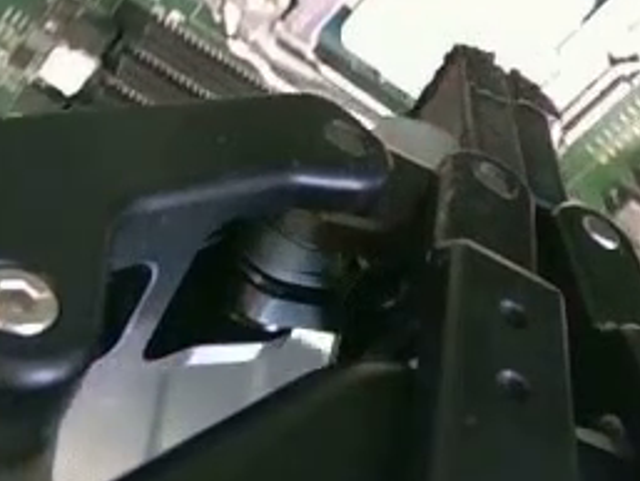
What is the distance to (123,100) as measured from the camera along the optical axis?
0.222m

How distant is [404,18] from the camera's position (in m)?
0.203

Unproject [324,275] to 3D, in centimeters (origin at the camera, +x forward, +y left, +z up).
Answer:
(11.0, -0.1, -0.4)

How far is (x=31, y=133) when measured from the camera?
8.9cm

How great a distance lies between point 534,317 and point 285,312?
2.9 centimetres

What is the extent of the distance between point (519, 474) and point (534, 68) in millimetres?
151

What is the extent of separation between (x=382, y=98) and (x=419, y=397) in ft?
0.470

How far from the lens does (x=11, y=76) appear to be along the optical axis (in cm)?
22.4

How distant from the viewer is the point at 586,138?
0.752ft

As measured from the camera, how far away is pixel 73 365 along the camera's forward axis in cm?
7.2

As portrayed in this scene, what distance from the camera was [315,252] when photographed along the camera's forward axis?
0.109m

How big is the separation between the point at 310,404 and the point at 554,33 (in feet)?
0.475

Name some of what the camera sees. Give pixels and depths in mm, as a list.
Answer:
- cpu cover (621, 8): 202 mm

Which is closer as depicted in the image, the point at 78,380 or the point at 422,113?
the point at 78,380

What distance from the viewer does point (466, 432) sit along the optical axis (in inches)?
2.95

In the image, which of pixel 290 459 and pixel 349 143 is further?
pixel 349 143

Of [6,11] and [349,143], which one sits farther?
[6,11]

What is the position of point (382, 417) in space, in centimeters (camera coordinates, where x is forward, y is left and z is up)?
(8.3, -0.5, -1.5)
